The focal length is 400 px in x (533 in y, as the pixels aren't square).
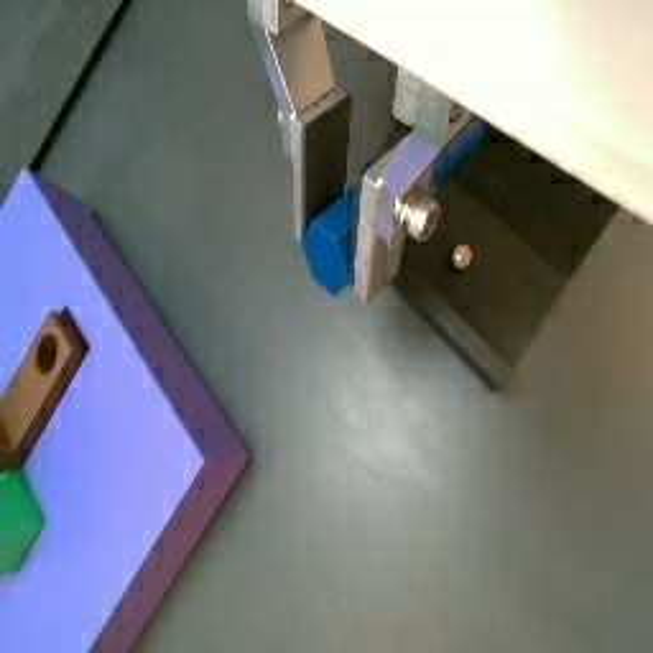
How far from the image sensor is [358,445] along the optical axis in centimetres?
23.7

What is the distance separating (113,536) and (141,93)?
269 mm

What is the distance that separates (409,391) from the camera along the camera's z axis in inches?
9.08

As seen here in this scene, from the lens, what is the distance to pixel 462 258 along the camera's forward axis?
21.6 centimetres

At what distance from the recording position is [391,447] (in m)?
0.230

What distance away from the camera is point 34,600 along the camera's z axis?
23.5cm

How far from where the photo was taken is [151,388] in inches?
8.93

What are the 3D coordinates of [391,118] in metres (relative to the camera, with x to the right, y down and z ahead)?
(0.047, -0.102, 0.257)

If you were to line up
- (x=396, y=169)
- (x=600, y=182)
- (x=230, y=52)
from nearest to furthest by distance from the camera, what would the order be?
(x=600, y=182), (x=396, y=169), (x=230, y=52)

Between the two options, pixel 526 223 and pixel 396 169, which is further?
pixel 526 223

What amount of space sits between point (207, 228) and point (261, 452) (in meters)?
0.130

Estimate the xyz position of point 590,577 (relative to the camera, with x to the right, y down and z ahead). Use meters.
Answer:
(0.130, 0.089, 0.190)

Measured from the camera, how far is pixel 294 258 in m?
0.268

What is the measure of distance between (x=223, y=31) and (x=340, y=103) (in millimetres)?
232

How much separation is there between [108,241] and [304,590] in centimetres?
24.8

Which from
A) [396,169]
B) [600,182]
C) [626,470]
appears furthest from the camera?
[626,470]

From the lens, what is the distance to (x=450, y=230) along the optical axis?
228 mm

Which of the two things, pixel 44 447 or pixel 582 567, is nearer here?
pixel 582 567

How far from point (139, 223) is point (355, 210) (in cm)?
23.8

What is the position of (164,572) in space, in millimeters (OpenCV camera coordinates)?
(-95, 113, 244)

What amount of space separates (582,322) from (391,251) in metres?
0.133

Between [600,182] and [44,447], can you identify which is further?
[44,447]

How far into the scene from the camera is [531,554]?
0.199 meters
